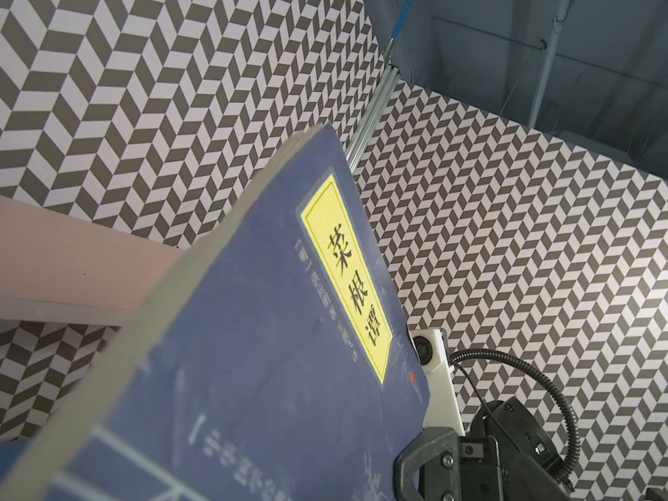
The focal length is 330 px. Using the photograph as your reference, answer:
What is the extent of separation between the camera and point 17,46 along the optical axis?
336 millimetres

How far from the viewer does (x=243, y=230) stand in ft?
0.271

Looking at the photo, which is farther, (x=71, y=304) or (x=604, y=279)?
(x=604, y=279)

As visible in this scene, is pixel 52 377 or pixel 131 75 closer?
pixel 131 75

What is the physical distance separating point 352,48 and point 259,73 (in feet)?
0.859

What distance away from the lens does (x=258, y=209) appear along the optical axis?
0.089m

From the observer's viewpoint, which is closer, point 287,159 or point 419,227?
point 287,159

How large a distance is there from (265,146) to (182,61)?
183 millimetres

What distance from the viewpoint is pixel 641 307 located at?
56.2 centimetres

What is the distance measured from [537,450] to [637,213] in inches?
22.83

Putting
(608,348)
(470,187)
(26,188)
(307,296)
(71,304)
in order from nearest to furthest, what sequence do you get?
1. (307,296)
2. (71,304)
3. (26,188)
4. (608,348)
5. (470,187)

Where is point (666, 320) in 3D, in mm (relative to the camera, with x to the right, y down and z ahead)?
(616, 119, 543)

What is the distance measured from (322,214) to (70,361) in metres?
0.545

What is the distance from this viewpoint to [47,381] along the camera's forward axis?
47.5 cm

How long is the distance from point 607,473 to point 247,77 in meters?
0.903

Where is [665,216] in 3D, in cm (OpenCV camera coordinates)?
(63.1, -6.3, 56.9)

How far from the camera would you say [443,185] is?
75.5cm

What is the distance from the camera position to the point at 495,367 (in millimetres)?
636

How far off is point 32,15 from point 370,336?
41.5 cm

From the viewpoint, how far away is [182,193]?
1.684 ft

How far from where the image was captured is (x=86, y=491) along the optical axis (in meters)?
0.050

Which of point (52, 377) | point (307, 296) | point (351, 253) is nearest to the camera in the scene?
point (307, 296)

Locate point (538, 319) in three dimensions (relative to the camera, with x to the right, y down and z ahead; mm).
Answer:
(421, 133, 629)
